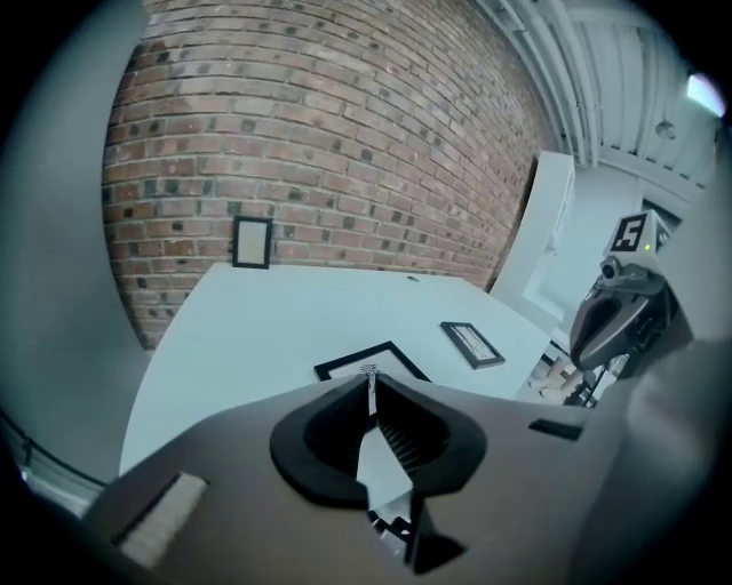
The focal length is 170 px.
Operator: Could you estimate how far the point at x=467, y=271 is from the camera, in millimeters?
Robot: 1075 millimeters
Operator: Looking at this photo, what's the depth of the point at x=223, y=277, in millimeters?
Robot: 379 millimeters
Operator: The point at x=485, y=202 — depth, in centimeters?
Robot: 84.1 centimeters
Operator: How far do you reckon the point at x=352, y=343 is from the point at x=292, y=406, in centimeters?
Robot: 25.6 centimeters
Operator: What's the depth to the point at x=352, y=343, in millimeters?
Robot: 311 millimeters
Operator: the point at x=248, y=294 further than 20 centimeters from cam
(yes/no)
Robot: yes
